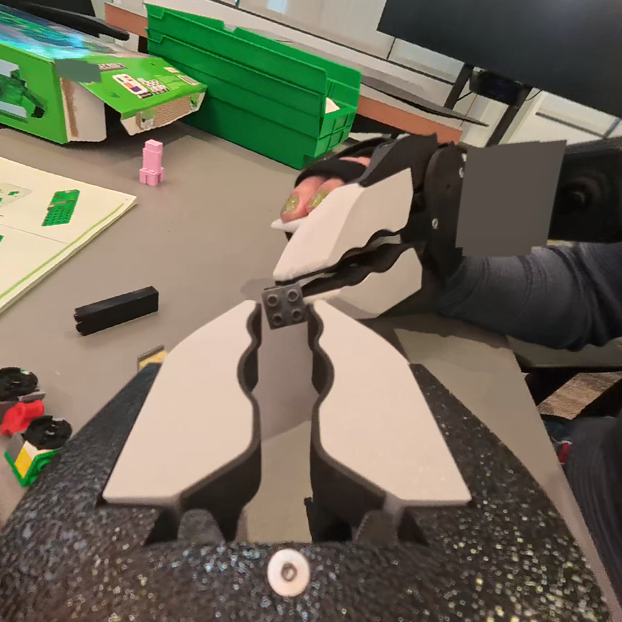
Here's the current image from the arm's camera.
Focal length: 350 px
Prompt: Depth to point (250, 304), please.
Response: The depth is 4.7 inches.

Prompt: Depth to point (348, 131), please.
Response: The depth is 25.8 inches.

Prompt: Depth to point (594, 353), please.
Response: The depth is 19.1 inches.

